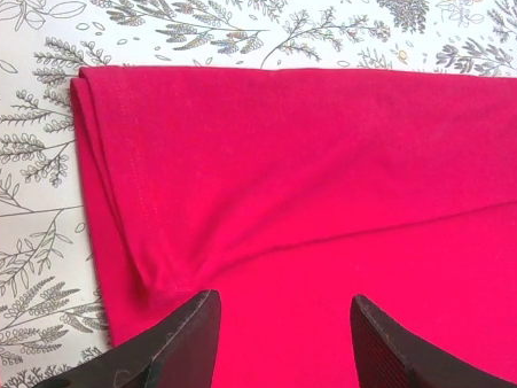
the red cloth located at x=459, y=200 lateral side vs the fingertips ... right
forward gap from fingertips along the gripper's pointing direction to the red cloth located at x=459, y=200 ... 18.6 cm
